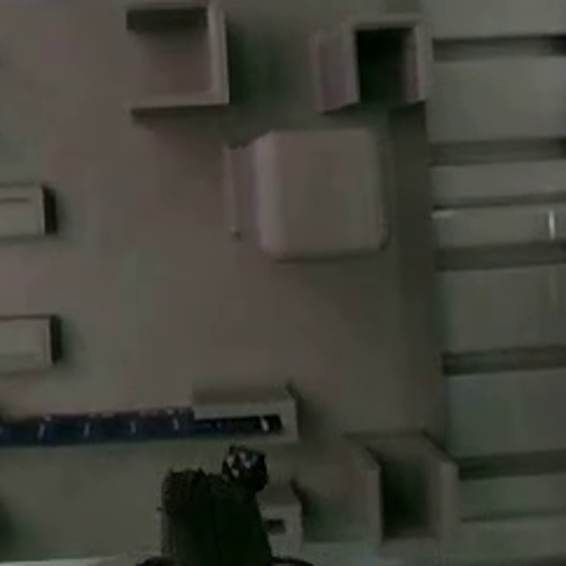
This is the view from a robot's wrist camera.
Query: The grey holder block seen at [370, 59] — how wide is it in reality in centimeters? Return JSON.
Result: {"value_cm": 4.3}
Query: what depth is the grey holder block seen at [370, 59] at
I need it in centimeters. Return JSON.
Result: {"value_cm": 33.6}
